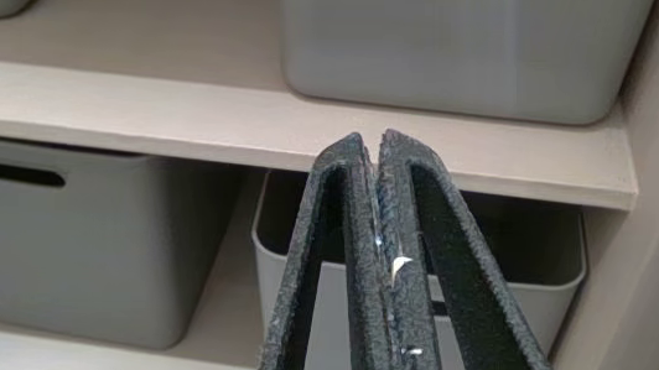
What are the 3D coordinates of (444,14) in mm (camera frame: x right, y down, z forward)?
(71, -108, 505)

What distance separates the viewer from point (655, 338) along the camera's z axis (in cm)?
54.5

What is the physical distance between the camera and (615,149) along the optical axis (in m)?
0.546

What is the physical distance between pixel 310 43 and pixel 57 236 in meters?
0.371

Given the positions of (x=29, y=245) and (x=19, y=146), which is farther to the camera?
(x=29, y=245)

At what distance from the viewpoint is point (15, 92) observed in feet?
1.873

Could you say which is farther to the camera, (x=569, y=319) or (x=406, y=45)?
(x=569, y=319)

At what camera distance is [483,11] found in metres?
0.500

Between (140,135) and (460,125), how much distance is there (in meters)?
0.221

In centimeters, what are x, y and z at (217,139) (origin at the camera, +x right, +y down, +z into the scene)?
(-7.8, -3.1, 54.5)

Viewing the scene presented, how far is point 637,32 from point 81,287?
1.937 ft

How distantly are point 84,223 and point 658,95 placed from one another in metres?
0.511

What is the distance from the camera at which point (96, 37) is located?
2.039 feet

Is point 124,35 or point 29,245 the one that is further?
point 29,245

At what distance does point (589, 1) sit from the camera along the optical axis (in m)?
0.486

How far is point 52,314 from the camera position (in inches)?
34.11

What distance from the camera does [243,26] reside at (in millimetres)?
641
